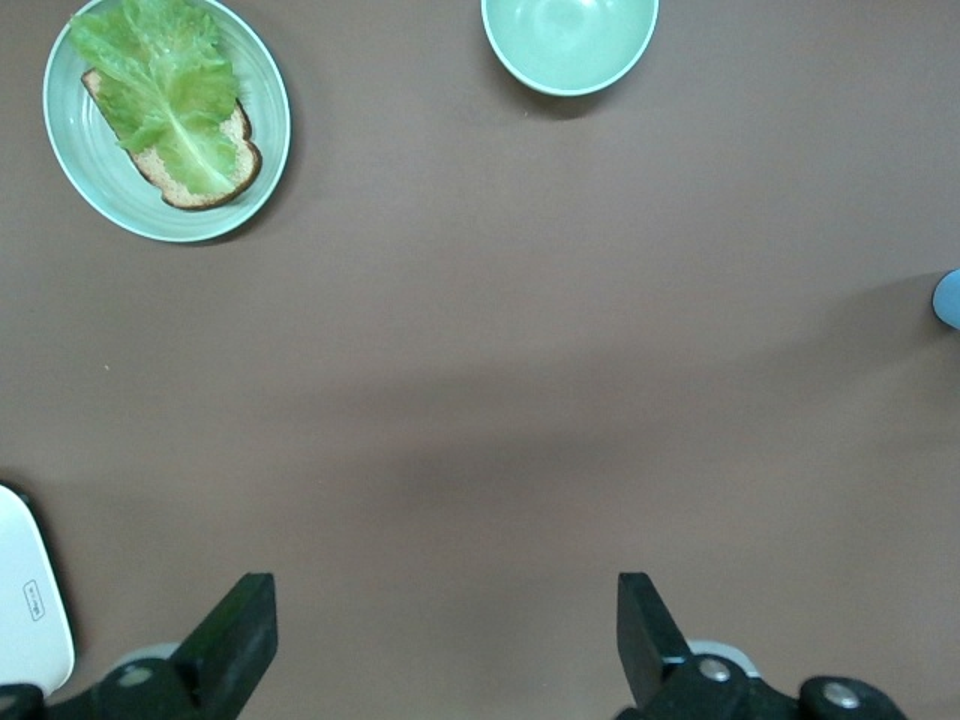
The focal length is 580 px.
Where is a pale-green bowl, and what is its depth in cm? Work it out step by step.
Location: (561, 45)
Opposite edges: (494, 48), (644, 48)
Size in pixels = 644 − 494 = 150 px
Physical size ≈ 11.7 cm
Distance from the camera = focal length × physical size ÷ size in pixels = 580 × 11.7 ÷ 150 = 45.2 cm
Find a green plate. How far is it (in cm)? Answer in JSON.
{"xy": [101, 171], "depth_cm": 49.5}
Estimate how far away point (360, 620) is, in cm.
60.0
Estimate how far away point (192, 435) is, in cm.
55.7
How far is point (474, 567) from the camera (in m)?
0.590
